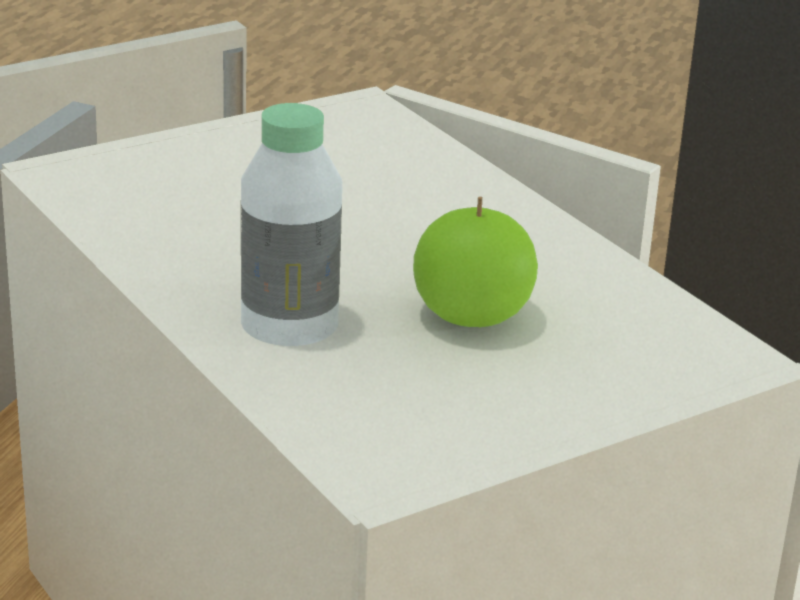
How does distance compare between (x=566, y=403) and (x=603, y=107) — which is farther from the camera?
(x=603, y=107)

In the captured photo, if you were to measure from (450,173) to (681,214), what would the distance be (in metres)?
1.94

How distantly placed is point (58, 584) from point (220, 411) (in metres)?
0.35

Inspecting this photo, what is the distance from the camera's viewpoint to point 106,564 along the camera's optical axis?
1.07m

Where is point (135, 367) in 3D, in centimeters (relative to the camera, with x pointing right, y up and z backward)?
(-13.9, -3.6, -94.9)

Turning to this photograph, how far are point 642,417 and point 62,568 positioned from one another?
1.483 feet

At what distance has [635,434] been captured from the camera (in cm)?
84.2

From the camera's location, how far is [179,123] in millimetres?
2292

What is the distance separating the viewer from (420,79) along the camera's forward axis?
14.337ft

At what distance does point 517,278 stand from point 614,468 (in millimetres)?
112

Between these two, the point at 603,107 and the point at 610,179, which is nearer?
the point at 610,179

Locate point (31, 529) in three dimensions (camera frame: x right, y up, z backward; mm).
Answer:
(-242, -150, -1180)

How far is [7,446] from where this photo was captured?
1.33 m

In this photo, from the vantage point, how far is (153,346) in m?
0.92

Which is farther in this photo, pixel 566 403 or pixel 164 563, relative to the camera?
pixel 164 563

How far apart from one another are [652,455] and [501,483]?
0.09 m

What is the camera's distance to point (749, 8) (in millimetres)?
2775

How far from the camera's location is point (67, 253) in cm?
99.7

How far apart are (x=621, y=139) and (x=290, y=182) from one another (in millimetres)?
3311

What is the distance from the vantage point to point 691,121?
2.90m

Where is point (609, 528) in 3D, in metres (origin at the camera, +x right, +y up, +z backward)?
(0.100, -0.109, -0.861)

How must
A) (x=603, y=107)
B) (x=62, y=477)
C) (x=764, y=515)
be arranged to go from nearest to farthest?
(x=764, y=515) → (x=62, y=477) → (x=603, y=107)

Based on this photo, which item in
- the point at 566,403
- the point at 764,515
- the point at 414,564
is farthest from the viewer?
the point at 764,515
